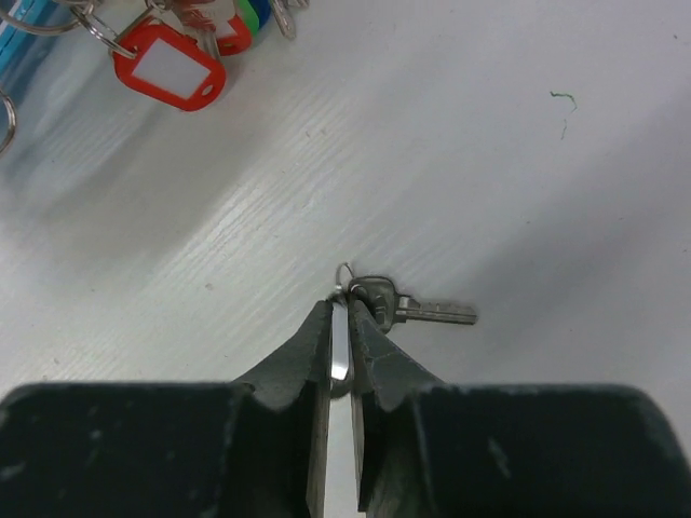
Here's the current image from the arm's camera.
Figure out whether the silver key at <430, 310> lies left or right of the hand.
Right
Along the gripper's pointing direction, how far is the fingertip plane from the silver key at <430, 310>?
Approximately 9 mm
